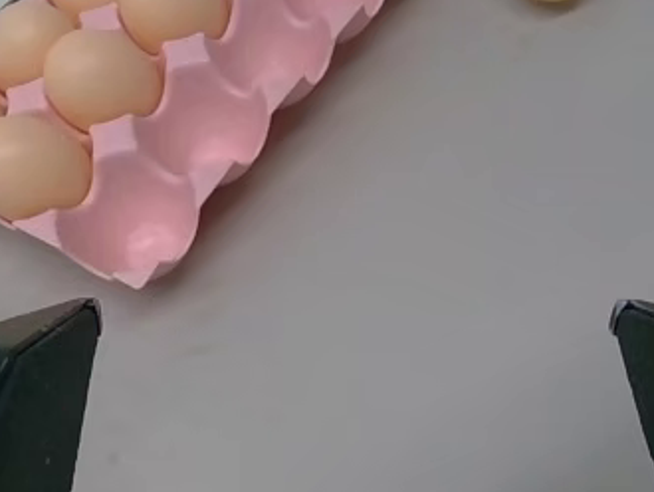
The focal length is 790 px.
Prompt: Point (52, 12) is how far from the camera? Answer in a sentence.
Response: The distance between the lens and point (52, 12) is 30.5 cm.

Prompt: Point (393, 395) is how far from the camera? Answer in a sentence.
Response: The distance between the lens and point (393, 395) is 24.6 cm.

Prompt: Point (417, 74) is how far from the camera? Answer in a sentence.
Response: The distance between the lens and point (417, 74) is 32.9 cm.

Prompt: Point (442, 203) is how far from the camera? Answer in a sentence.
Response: The distance between the lens and point (442, 203) is 28.9 cm.

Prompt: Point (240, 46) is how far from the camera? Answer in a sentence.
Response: The distance between the lens and point (240, 46) is 31.3 cm.

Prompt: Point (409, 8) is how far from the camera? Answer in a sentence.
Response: The distance between the lens and point (409, 8) is 35.4 cm.

